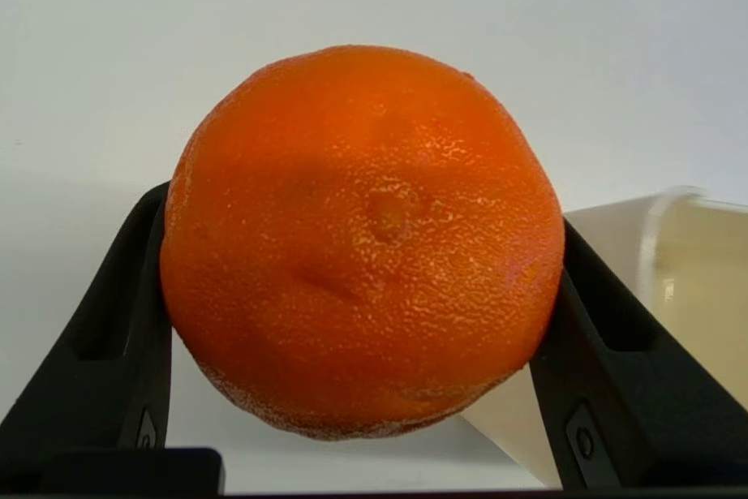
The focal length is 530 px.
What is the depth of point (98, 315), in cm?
8.4
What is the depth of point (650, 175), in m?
0.274
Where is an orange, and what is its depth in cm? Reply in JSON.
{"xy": [364, 248], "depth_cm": 6.9}
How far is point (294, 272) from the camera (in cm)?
7.0
